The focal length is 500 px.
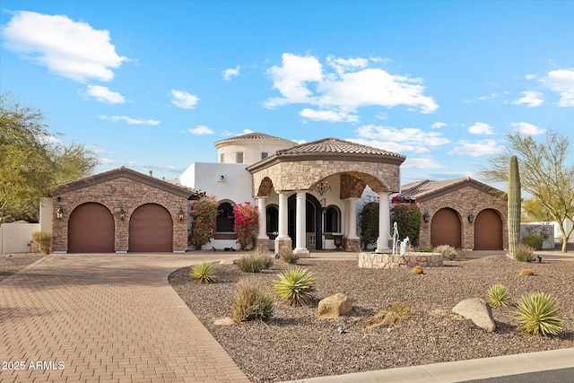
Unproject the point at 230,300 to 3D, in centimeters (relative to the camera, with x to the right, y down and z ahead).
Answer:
(-130, 254, 1170)

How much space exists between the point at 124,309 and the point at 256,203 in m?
18.7

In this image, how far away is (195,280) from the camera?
49.5 ft

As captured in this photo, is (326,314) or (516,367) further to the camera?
(326,314)

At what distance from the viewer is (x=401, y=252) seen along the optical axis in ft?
63.6

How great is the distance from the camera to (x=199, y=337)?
329 inches

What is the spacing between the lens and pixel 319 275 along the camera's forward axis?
16.3 metres

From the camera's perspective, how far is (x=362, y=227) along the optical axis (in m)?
29.4

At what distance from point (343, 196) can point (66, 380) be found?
23753 mm

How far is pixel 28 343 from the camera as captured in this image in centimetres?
789

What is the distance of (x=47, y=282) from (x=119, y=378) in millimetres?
10022

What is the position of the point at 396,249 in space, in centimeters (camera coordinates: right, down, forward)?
(476, 253, 2184)

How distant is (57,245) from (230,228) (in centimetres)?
910

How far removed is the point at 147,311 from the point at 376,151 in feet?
53.1

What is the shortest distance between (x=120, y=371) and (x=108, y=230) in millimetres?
20638

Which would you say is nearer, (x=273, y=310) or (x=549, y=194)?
(x=273, y=310)

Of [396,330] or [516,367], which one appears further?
[396,330]

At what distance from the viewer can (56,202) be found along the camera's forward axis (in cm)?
2502

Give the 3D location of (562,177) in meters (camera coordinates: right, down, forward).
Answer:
(16.85, -0.88, 30.78)

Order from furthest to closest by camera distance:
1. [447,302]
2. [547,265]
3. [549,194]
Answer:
[549,194]
[547,265]
[447,302]

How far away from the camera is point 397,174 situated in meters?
24.5

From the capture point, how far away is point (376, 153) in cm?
2345

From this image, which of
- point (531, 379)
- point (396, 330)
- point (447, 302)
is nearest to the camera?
point (531, 379)
